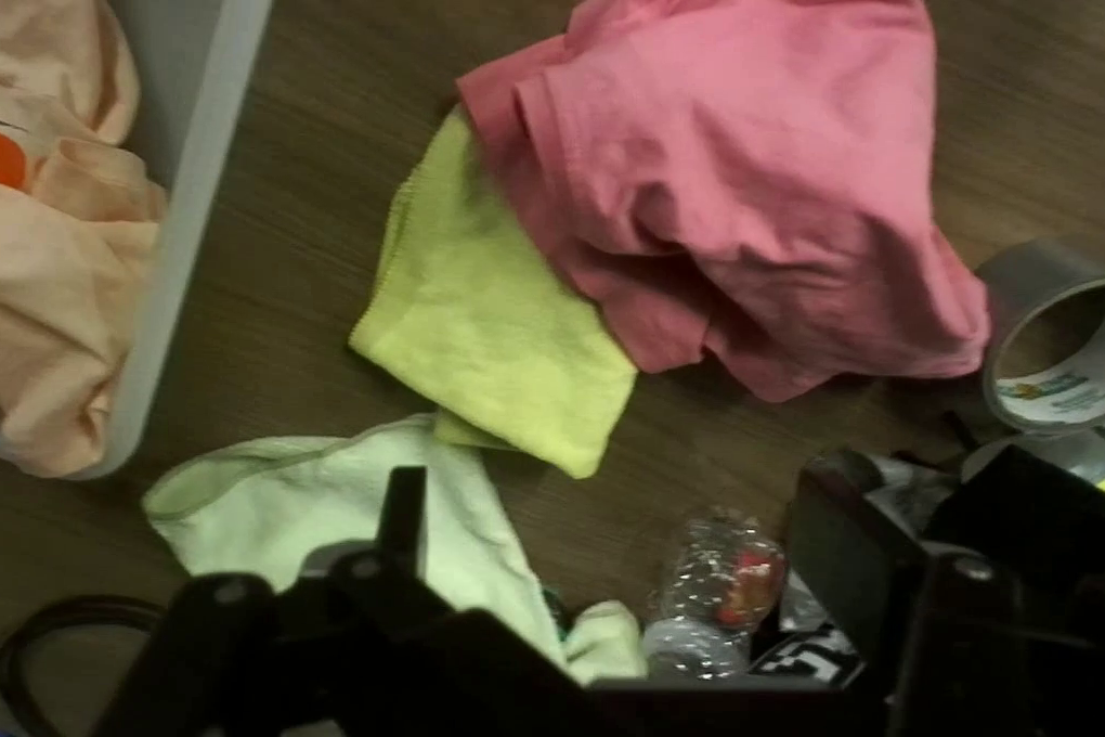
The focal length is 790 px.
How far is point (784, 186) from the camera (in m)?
0.30
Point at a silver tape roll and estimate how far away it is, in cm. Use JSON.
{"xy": [1086, 388], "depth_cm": 41.2}
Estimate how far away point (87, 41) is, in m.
0.36
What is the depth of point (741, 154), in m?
0.30
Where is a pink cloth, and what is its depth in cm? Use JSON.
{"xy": [705, 131], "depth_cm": 30.3}
